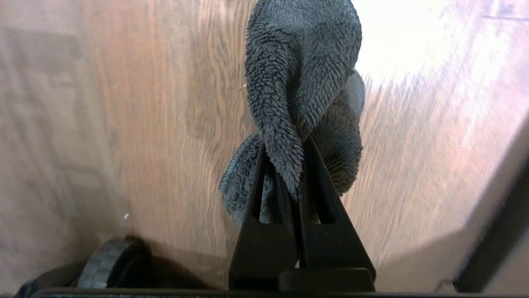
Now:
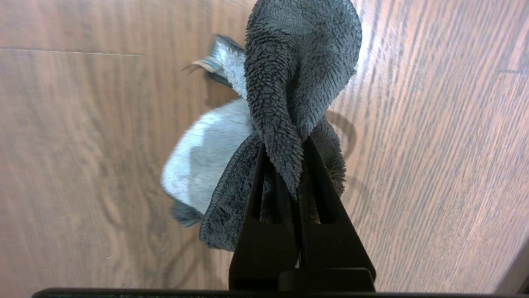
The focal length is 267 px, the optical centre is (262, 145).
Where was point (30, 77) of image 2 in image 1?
[195, 17]
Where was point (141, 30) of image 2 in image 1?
out of view
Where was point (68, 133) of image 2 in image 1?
[208, 53]
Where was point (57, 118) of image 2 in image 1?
[203, 43]
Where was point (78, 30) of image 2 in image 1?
out of view
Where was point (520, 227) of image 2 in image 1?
[505, 150]
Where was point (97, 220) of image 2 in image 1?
[212, 114]
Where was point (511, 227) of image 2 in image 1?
[498, 150]
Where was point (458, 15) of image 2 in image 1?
out of view
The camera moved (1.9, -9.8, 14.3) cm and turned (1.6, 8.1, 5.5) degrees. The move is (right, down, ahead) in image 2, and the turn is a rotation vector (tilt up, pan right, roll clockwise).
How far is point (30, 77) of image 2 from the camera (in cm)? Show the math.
In image 1: (195, 17)
Lens distortion: small
Corrected for the turn = (195, 17) rotated by (-1.6, -8.1, -5.5) degrees = (142, 29)
Parallax in x = 142 - 30 = 112 px
Pixels from centre = 142 - 262 = -120 px
Depth = (focal length * move right - pixels from centre * move ahead) / parallax = (267 * 1.9 - (-120) * 14.3) / 112 = (507.3 - (-1716)) / 112 = 2223.3 / 112 = 19.9 cm
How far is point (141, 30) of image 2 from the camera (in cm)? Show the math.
In image 1: out of view, so can't triangulate
Depth by eye: about 18.6 cm
